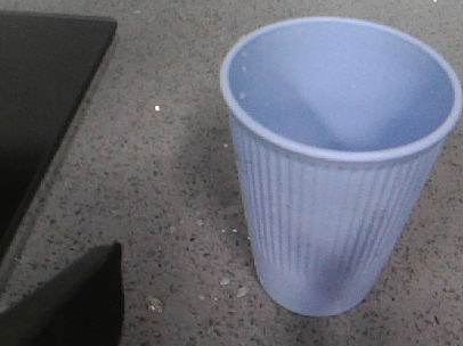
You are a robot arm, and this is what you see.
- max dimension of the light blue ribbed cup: 10.7 cm
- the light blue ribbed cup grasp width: 7.2 cm
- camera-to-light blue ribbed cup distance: 23.4 cm
